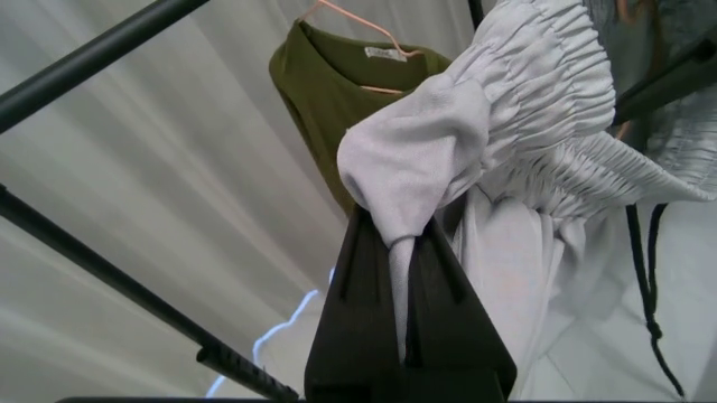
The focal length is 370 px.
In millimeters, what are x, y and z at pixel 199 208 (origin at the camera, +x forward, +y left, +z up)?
(1123, 484, -15)

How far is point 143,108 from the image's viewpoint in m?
0.937

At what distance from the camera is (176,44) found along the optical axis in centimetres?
91.1

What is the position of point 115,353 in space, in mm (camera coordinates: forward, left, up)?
(1132, 758, -472)

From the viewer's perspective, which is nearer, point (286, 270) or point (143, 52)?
point (143, 52)

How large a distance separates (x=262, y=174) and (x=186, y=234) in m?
0.303

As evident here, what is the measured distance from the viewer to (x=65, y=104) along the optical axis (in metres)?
0.832

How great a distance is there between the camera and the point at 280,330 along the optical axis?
58.48 inches

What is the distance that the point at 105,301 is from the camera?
1.053 m

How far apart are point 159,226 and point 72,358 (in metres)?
0.471

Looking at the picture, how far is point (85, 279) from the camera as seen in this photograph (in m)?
0.991

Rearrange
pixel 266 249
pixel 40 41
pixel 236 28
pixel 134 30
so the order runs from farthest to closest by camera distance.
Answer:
pixel 266 249 > pixel 236 28 > pixel 40 41 > pixel 134 30

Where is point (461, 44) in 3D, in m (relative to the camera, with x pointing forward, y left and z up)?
(1.438, -0.419, 0.639)

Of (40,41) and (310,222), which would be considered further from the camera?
(310,222)

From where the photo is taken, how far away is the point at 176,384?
4.281 feet

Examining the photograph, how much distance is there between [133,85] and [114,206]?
0.335m

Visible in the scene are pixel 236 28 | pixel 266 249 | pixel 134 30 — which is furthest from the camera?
pixel 266 249

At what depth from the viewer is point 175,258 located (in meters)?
1.143

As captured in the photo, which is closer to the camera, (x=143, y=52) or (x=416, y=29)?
(x=143, y=52)

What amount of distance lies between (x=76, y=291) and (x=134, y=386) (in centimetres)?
43.4

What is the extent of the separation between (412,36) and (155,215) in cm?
105.6

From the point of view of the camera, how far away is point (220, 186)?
112.3 centimetres

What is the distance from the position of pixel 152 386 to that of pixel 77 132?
90.2 cm
